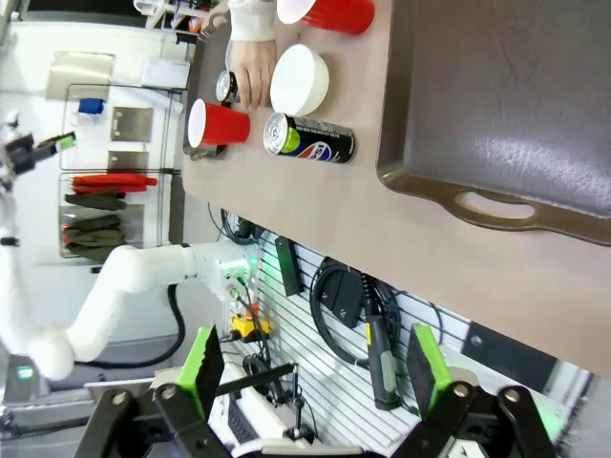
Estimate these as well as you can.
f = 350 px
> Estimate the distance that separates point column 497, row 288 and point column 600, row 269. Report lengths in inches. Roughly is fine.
About 4 inches.
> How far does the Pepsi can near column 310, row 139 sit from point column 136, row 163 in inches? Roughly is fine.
About 155 inches.
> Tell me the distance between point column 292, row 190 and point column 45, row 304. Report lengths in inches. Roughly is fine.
About 174 inches.
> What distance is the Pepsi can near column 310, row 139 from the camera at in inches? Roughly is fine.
About 16 inches.
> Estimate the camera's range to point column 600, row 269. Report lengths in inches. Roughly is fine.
About 9 inches.
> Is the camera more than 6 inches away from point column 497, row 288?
Yep.
